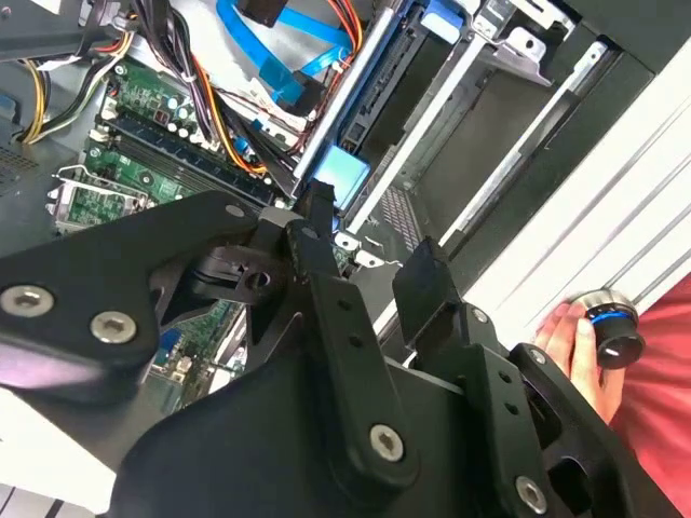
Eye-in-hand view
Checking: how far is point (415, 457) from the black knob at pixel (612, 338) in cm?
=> about 41.4 cm
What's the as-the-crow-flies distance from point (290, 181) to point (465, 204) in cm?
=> about 12.6 cm
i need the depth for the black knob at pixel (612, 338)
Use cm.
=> about 39.6 cm
